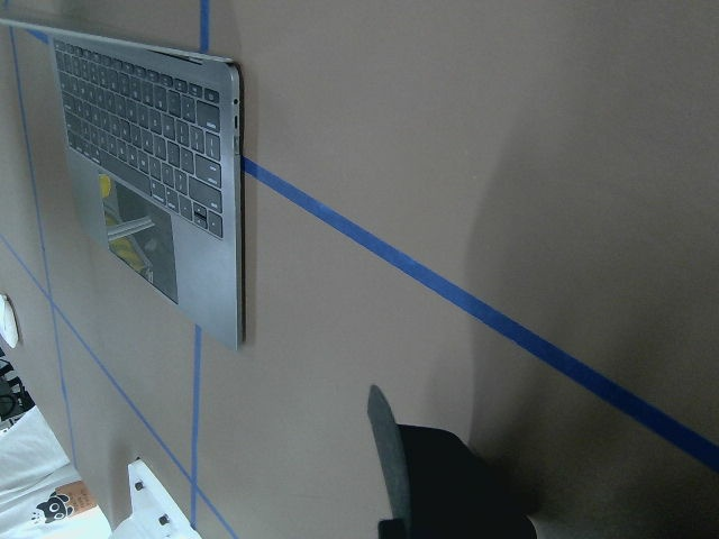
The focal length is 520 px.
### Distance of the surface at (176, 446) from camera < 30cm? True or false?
False.

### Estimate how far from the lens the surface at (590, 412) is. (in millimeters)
219mm, roughly.

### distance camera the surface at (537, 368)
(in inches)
I'd estimate 9.1in.

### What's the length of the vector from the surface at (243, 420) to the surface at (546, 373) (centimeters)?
Around 29.6cm, point to point.

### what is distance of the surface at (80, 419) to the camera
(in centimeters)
Approximately 85.5cm.

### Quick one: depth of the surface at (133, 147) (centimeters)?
Depth: 43.1cm.

